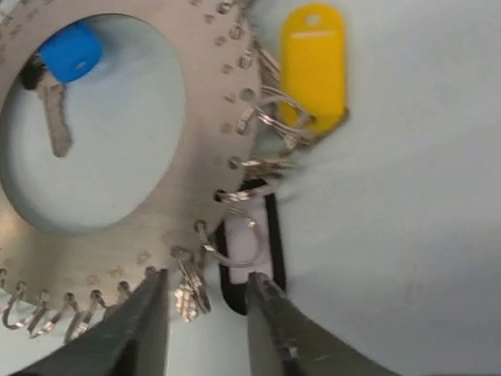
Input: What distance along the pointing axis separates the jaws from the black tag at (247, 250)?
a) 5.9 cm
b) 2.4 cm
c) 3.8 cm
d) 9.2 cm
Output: b)
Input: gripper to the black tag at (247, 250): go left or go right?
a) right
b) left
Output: a)
